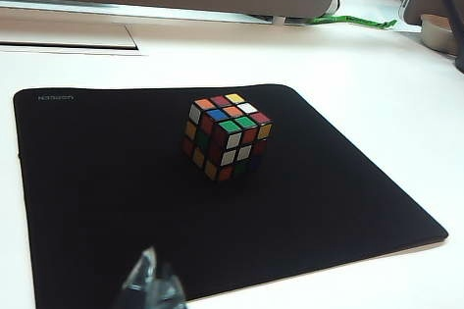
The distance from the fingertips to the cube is 29.6 cm.
